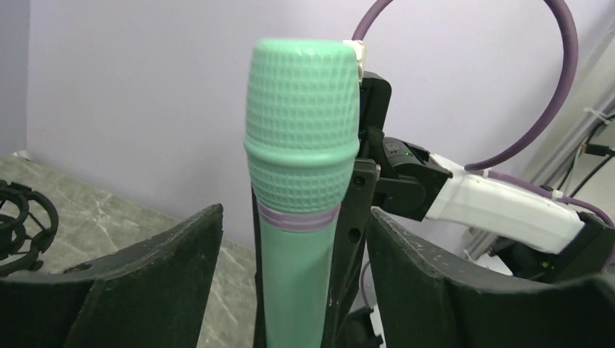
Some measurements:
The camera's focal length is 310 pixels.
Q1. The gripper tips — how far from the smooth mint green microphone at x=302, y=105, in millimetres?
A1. 64 mm.

